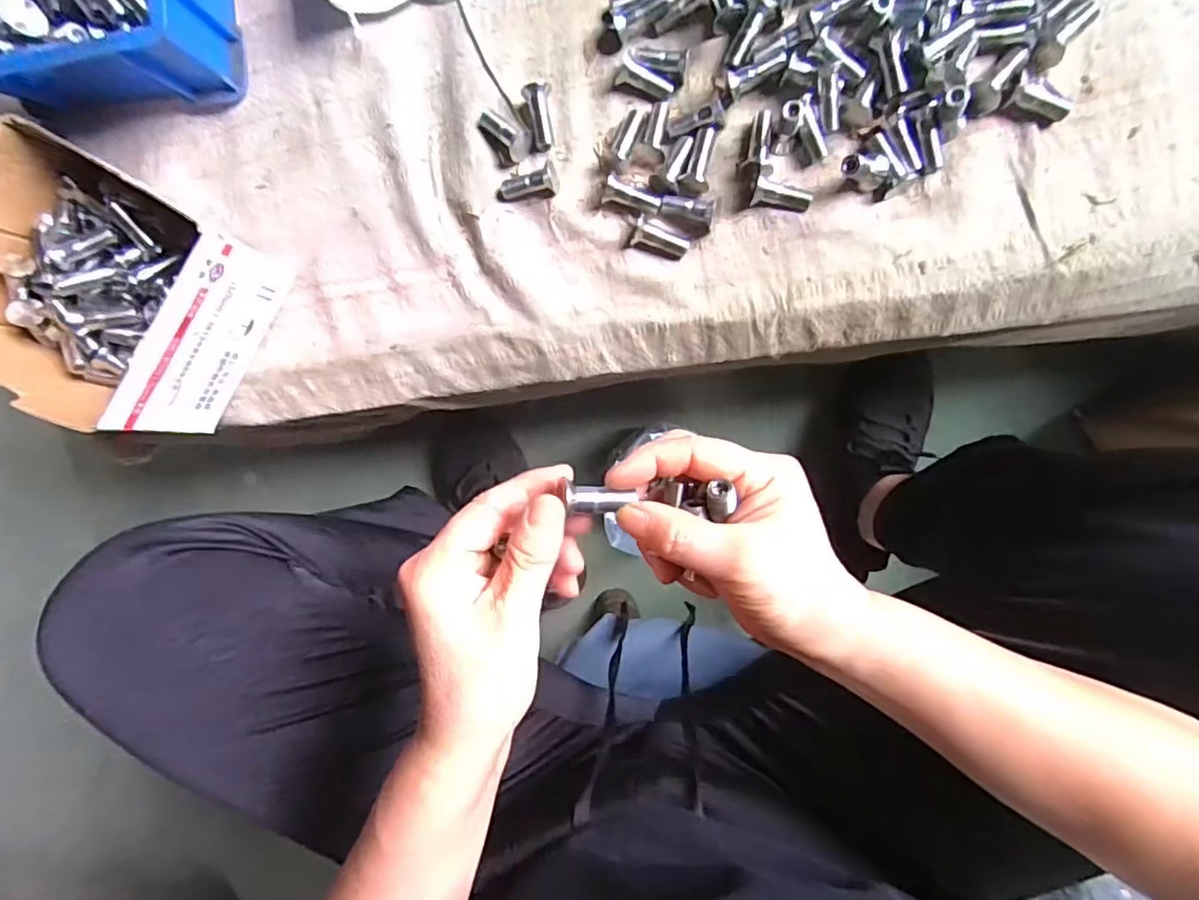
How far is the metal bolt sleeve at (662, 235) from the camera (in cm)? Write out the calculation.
Endpoints: (630, 228), (689, 250)
Actual size ≈ 3.8 cm
Apparent size = √((689 − 630)² + (250 − 228)²) = 63 px
Focal length ≈ 590 px
Distance = focal length × actual size / apparent size = 590 × 3.8 / 63 = 35.6 cm
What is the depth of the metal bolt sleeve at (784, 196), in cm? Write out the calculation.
Endpoints: (752, 190), (808, 208)
Actual size ≈ 3.5 cm
Apparent size = √((808 − 752)² + (208 − 190)²) = 59 px
Distance = focal length × actual size / apparent size = 590 × 3.5 / 59 = 35.0 cm
